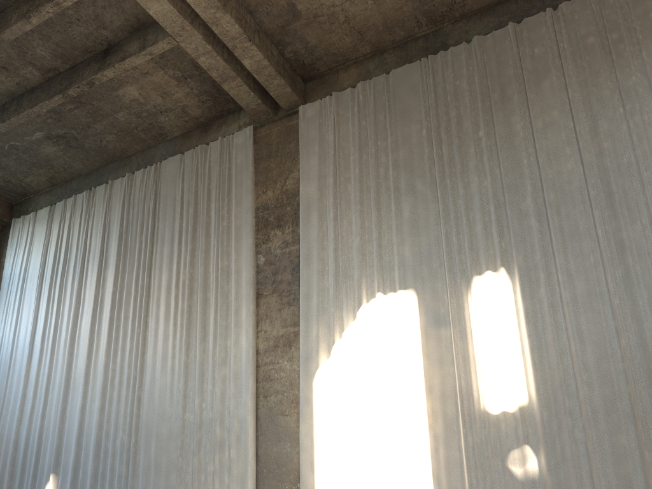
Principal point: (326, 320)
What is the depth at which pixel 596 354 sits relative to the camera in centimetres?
720

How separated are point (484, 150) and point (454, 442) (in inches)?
178

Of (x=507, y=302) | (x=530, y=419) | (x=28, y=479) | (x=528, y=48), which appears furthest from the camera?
(x=28, y=479)

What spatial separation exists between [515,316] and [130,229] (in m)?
8.47

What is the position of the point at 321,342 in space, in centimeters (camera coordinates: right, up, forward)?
(-8, -37, 918)

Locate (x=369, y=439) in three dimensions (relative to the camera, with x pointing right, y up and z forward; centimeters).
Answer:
(65, -177, 835)

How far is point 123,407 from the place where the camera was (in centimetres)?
1086

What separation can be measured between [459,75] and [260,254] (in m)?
4.66

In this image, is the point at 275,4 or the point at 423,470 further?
the point at 275,4

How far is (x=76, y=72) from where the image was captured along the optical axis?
10548 mm

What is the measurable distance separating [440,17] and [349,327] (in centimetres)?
574

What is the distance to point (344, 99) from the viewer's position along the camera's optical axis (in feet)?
34.2

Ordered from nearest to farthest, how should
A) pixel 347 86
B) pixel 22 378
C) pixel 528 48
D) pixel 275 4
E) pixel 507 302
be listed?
pixel 507 302, pixel 528 48, pixel 275 4, pixel 347 86, pixel 22 378

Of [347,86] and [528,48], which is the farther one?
[347,86]

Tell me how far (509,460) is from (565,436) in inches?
29.7

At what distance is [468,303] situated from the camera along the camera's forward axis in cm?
822

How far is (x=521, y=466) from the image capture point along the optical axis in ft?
23.8

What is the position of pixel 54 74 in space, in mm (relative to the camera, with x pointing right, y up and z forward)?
(-5280, 4770, 10880)

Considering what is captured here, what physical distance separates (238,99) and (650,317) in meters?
8.14

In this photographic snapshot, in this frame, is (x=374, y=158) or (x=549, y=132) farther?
(x=374, y=158)

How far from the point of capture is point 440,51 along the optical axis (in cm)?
969

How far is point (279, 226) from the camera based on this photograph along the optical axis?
34.6 ft

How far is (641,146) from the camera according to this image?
7639 mm
